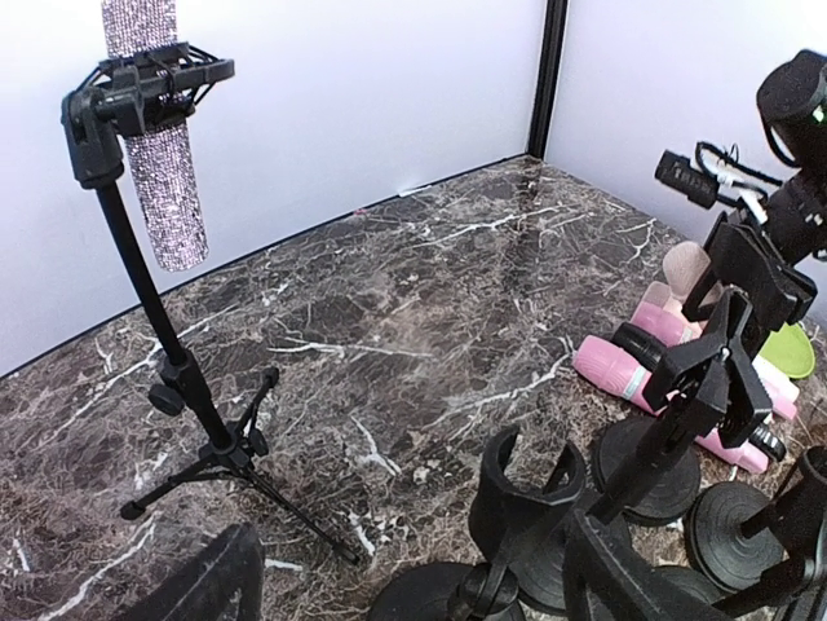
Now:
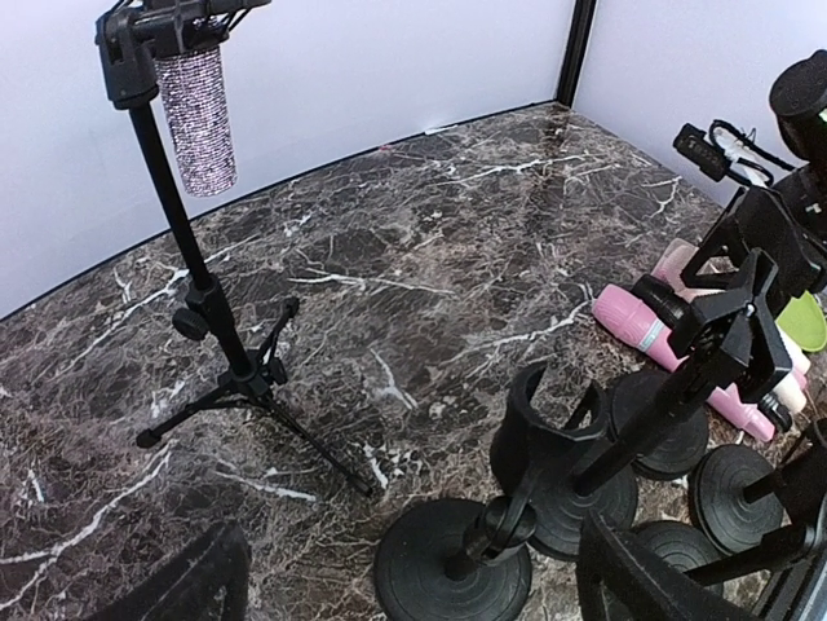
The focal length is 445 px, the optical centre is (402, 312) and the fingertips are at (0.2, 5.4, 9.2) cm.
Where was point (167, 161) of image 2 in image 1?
[135, 238]
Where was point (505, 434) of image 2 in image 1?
[481, 502]
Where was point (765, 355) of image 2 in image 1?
[743, 398]
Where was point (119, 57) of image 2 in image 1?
[84, 137]
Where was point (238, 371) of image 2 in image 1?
[218, 444]
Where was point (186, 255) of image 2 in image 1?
[158, 331]
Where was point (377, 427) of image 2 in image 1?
[362, 495]
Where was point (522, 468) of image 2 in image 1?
[499, 536]
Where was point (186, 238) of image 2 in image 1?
[158, 314]
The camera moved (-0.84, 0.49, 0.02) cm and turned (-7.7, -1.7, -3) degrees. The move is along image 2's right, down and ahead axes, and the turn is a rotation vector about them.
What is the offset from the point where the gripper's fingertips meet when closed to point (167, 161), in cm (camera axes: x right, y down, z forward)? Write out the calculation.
Same point in image 1: (135, 238)
Lens distortion: too large to triangulate
Estimated depth ≈ 17.4 cm
Right of the camera ≈ -10.7 cm
Down from the camera ≈ -6.8 cm
Offset = (right, down, depth) - fingertips = (-10.7, -6.8, 17.4) - (0.2, 5.4, 9.2) = (-10.9, -12.2, 8.2) cm
Between the fingers? no
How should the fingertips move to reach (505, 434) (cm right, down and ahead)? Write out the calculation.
Same point in image 1: (481, 502)
Lens distortion: small
With the camera's turn undone = (481, 502) rotated by (7.7, 1.7, 3) degrees = (483, 440)
Parallax in x = 483 - 505 = -22 px
Pixels from centre = 483 - 402 = 81 px
Depth = (focal length * move right - pixels from centre * move ahead) / parallax = (445 * (-0.84) - 81 * 0.02) / (-22) = (-373.8 - 1.62) / (-22) = -375.42 / (-22) = 17.1 cm
Right of the camera ≈ 4.1 cm
Down from the camera ≈ 4.9 cm
Offset = (right, down, depth) - fingertips = (4.1, 4.9, 17.1) - (0.2, 5.4, 9.2) = (3.9, -0.5, 7.9) cm
Between the fingers? no
